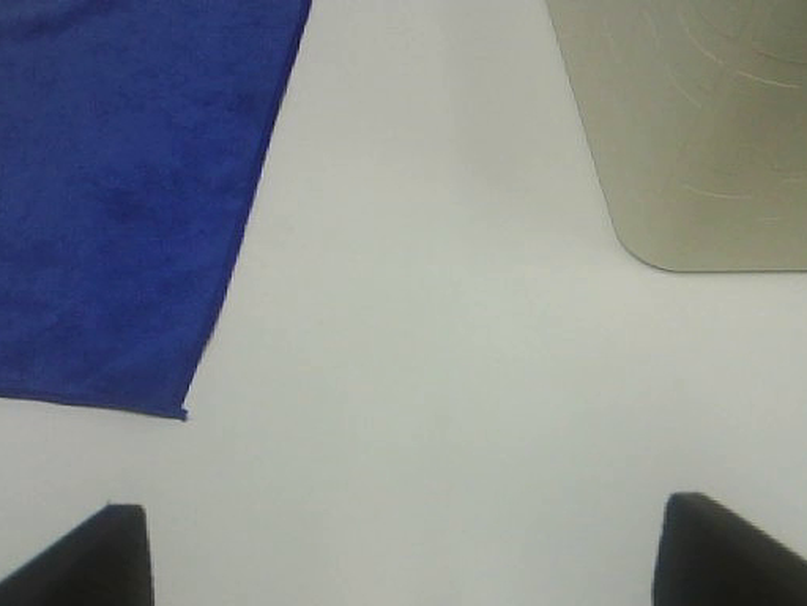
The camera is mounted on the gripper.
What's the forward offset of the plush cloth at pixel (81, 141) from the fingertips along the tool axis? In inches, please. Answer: 14.0
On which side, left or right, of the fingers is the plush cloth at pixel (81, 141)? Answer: left
